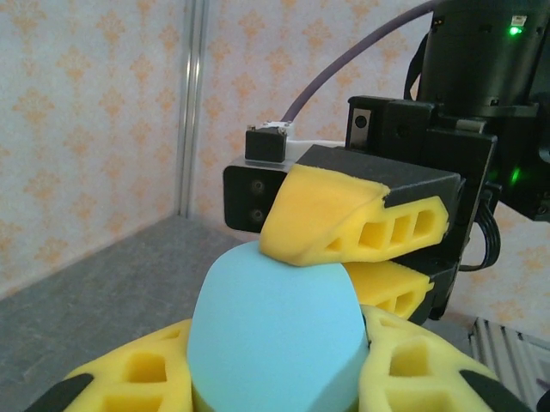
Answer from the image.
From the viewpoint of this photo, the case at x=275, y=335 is 7.1 centimeters away.
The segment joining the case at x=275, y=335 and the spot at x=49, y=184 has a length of 61.1 centimeters.
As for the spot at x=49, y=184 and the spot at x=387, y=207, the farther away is the spot at x=49, y=184.
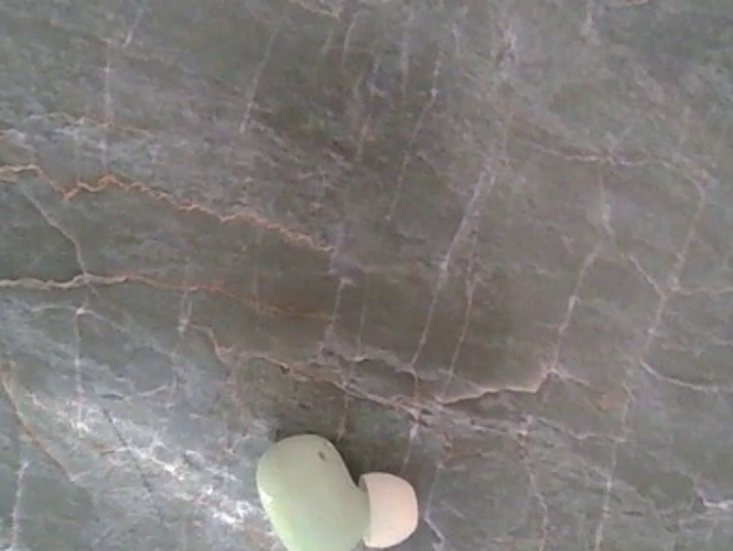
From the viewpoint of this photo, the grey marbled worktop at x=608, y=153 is 11.3 centimeters away.
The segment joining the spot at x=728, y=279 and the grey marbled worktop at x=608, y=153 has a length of 2.9 centimeters.
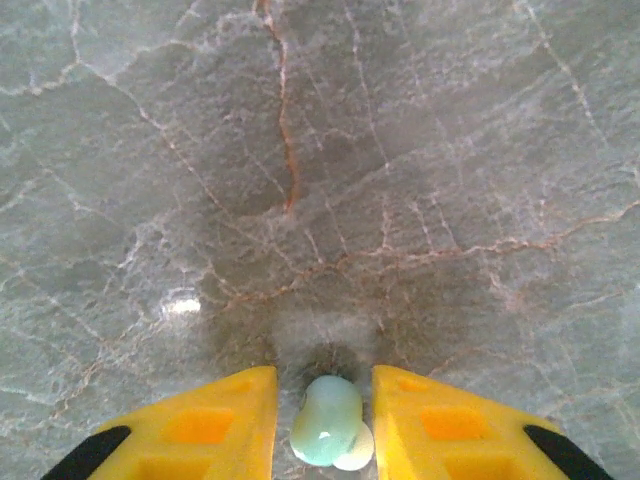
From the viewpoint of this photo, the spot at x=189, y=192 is 7.5 centimeters away.
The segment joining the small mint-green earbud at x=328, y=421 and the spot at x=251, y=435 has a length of 2.7 centimeters.
